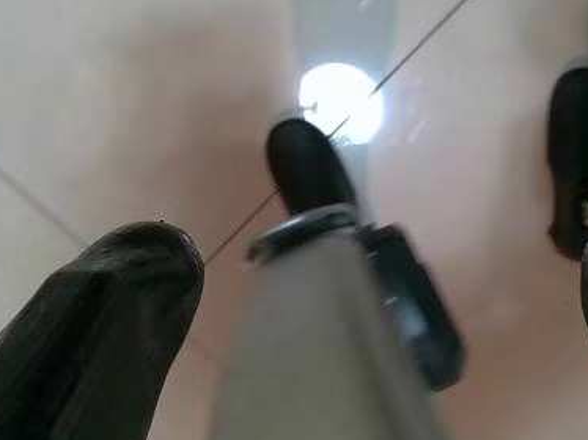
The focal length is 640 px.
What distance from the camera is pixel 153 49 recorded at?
24.07 inches

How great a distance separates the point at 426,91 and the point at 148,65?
0.901 feet

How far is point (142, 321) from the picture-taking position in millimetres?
83

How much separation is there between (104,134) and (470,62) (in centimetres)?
37.1

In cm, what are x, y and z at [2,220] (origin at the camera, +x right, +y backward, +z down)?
(-29.2, -65.7, 0.1)

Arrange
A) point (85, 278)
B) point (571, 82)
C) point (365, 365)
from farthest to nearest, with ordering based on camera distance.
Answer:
1. point (571, 82)
2. point (365, 365)
3. point (85, 278)

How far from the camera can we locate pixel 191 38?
0.608 metres

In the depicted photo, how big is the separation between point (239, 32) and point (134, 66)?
107mm

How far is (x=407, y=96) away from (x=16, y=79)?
1.252 feet

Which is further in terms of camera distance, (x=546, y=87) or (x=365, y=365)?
(x=546, y=87)

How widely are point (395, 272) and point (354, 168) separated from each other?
15.20 inches

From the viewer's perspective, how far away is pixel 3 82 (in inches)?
24.45

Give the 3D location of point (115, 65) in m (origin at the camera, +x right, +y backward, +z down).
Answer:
(-0.170, -0.616, -0.149)

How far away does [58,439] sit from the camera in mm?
63

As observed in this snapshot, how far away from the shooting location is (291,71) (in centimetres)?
61.8

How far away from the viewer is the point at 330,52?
0.613 m

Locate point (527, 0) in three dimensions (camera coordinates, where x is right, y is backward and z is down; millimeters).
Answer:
(231, -598, -216)

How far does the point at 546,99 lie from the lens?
621 millimetres

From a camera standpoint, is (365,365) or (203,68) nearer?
(365,365)

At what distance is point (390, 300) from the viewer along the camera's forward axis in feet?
0.803

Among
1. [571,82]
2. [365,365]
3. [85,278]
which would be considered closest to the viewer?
[85,278]

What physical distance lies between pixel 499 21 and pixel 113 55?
377 mm
